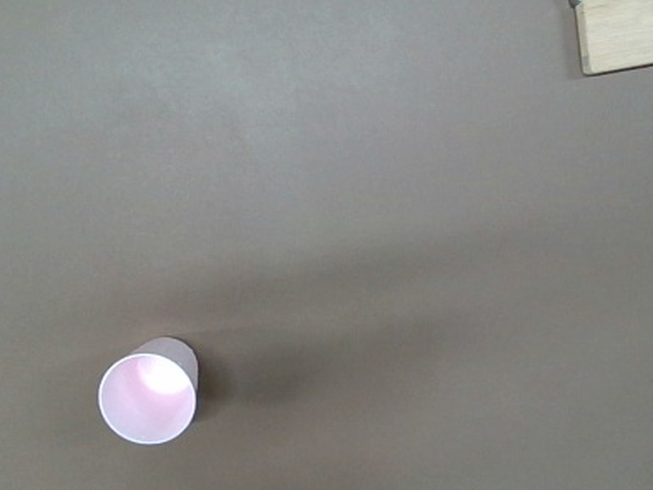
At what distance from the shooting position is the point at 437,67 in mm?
566

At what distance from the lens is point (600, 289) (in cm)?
60.1

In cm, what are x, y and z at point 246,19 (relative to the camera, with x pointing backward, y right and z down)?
(-55.2, -6.8, -19.1)

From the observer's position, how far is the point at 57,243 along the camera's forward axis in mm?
568

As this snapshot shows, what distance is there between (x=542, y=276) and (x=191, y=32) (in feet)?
1.248

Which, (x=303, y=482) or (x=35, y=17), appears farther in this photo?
(x=303, y=482)

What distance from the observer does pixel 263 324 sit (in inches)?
23.16

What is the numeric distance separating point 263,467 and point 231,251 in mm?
210

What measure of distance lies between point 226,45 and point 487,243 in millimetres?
289

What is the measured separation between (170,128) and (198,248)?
10.7cm

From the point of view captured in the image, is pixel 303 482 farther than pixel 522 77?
Yes

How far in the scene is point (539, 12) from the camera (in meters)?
0.565

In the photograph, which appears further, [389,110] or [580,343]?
[580,343]

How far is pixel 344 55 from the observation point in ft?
1.838

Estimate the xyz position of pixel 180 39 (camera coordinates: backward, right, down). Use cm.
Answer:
(-55.1, -12.4, -17.4)

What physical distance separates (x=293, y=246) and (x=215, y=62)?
17.2 cm

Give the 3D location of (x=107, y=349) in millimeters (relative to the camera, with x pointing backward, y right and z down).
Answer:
(-584, -200, 96)

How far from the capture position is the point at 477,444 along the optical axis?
0.615 meters

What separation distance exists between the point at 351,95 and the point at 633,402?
401 millimetres

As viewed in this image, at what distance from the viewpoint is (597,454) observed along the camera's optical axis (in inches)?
24.56

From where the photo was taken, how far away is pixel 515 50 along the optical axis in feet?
1.864
